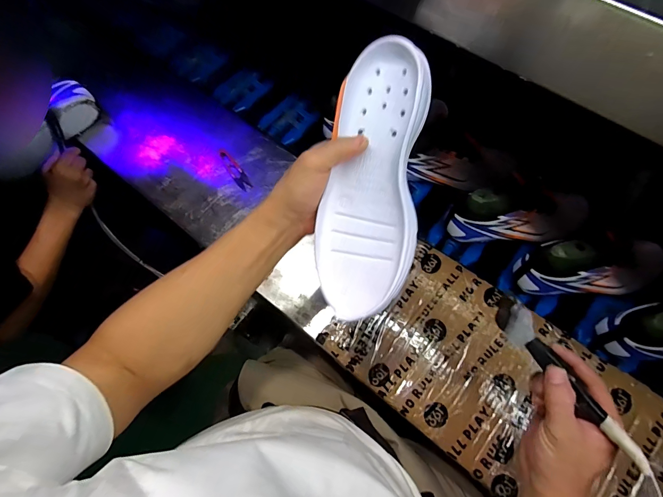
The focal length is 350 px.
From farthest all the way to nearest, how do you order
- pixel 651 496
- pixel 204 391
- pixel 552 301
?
pixel 204 391 > pixel 552 301 > pixel 651 496

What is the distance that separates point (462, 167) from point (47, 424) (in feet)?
2.077

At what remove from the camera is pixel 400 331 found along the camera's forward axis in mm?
523

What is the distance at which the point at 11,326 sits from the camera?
53.8 centimetres

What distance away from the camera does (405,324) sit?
527 millimetres

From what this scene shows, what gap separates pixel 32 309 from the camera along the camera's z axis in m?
0.563

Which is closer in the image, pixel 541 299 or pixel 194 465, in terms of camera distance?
pixel 194 465

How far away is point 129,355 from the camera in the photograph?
319mm

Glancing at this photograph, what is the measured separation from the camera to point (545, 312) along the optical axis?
22.38 inches

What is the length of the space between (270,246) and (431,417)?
1.092 ft

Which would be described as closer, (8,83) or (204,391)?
(204,391)

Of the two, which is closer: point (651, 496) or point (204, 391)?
point (651, 496)

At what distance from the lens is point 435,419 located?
0.481 meters

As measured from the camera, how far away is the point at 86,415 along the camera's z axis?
256 millimetres

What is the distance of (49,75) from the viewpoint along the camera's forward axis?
42.88 inches

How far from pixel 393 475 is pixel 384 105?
379 mm

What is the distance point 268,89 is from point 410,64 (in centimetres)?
49.8

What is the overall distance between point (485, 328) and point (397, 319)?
0.424 ft

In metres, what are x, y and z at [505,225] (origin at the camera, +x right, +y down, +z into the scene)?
(0.282, -0.037, 0.566)

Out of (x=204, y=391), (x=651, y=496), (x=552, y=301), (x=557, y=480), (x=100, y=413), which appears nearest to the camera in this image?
(x=100, y=413)

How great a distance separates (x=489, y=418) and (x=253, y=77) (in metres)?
0.781

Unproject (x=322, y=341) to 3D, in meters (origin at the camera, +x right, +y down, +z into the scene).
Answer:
(-0.013, 0.139, 0.525)

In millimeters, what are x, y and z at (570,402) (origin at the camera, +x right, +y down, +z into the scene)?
(213, 137, 311)
